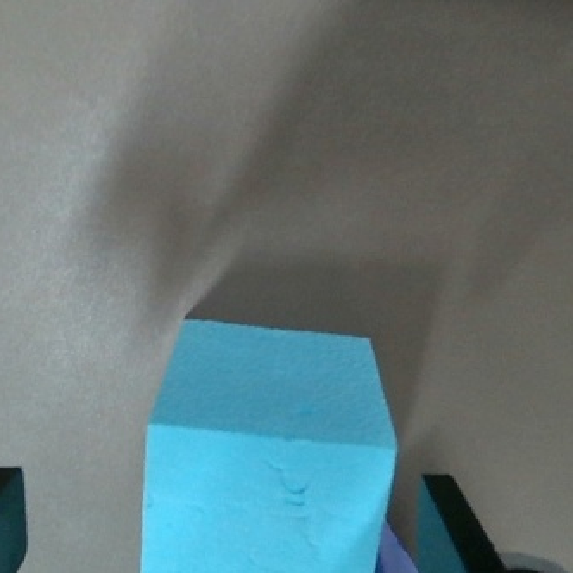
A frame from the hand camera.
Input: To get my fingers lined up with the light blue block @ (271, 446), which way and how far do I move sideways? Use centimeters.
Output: 1.2 centimeters right
